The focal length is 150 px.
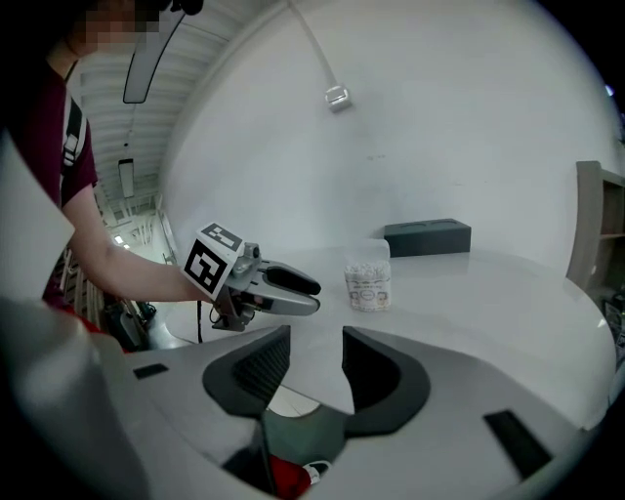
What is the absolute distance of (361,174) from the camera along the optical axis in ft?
1.57

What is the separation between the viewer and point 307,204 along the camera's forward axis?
2.032 feet

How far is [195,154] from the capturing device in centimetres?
91.6

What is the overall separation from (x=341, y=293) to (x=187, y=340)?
38.4 cm

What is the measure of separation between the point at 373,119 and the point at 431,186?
11.75 inches

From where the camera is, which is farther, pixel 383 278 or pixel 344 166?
pixel 344 166

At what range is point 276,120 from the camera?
0.54m

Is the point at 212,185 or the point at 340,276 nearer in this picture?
the point at 340,276

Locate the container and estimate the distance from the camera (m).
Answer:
(369, 286), 0.207 m

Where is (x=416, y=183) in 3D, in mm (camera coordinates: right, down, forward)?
(340, -225, 403)

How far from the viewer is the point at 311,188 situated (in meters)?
0.59

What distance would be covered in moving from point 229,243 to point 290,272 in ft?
0.36

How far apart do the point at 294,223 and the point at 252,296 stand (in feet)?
1.78

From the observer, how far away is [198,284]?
0.16 metres

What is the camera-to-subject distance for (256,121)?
58.2 cm

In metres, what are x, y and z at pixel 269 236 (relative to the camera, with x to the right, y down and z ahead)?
(-0.246, -0.078, 0.791)

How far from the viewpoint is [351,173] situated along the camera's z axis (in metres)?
0.49

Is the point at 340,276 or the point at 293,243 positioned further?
the point at 293,243
